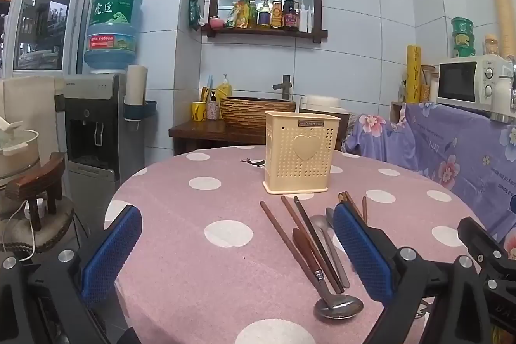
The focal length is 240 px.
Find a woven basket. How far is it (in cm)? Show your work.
Location: (239, 112)
Opposite edges: (256, 130), (258, 98)
Size in pixels = sqrt((258 - 256)**2 + (130 - 98)**2) = 32 px
Physical size ~ 14.3 cm
Depth = focal length * physical size / size in pixels = 240 * 14.3 / 32 = 107.2 cm
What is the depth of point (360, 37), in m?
1.280
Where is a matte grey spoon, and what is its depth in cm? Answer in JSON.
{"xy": [319, 220], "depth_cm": 34.4}
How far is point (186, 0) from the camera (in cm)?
108.1
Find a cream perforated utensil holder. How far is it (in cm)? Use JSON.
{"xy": [300, 140], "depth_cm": 43.2}
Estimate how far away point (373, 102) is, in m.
1.352
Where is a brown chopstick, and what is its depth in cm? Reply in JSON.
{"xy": [265, 208], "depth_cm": 38.6}
